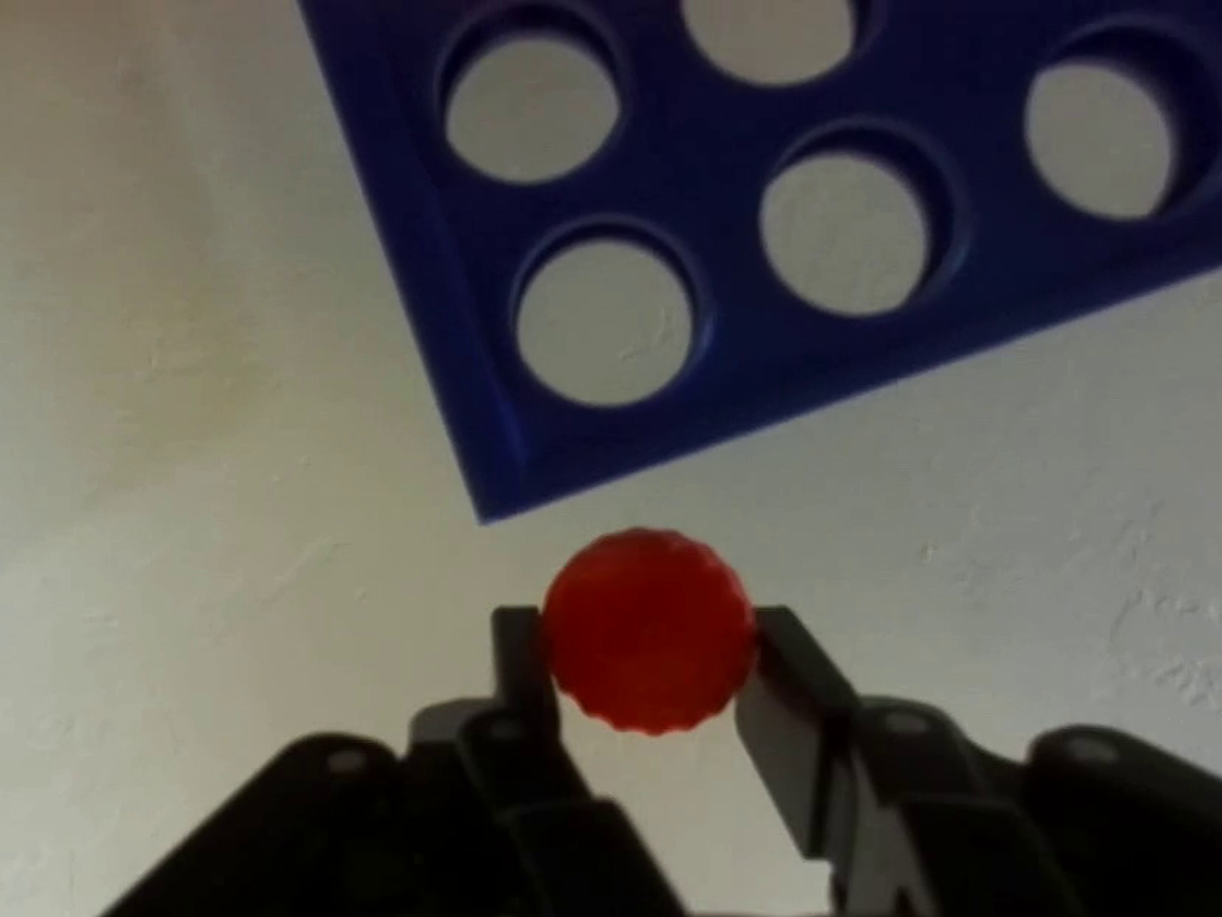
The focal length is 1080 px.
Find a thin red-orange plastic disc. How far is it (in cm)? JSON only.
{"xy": [648, 622], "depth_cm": 15.5}
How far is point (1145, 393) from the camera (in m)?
0.33
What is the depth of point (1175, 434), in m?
0.33
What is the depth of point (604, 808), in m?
0.10
